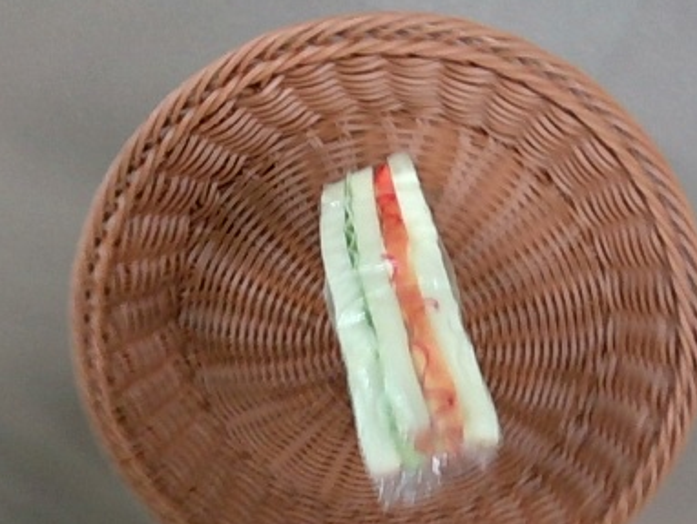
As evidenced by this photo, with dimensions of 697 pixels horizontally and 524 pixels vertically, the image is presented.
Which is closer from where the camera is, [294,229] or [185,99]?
[185,99]

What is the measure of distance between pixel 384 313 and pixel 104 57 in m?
0.193

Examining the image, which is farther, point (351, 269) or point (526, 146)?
point (526, 146)

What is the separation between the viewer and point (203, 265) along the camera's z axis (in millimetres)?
369

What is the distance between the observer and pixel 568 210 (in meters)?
0.344

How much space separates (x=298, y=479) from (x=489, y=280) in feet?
0.503

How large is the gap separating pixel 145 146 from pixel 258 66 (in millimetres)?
60

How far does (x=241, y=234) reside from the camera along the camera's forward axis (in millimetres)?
363

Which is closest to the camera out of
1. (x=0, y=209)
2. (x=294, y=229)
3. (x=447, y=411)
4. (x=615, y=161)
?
(x=447, y=411)

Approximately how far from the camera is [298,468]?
384 mm

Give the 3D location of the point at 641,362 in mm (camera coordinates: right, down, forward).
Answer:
(144, 49, 334)

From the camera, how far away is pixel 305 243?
35.8 cm

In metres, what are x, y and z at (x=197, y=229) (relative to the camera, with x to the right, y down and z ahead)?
(-0.075, -0.016, 0.365)

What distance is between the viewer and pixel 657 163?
293 mm

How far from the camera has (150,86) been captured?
0.361m

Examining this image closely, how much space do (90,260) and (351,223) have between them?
119 millimetres

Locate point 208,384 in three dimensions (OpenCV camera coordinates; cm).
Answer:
(-7.5, 6.6, 38.2)

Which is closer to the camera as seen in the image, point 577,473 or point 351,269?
point 351,269

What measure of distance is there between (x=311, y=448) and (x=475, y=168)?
16.9 centimetres

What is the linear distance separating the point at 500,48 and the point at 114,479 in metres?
0.317

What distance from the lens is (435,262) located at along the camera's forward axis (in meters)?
0.293

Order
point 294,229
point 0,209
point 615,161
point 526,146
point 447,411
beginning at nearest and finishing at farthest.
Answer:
point 447,411
point 615,161
point 526,146
point 294,229
point 0,209

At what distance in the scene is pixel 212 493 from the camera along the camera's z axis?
37.1 cm
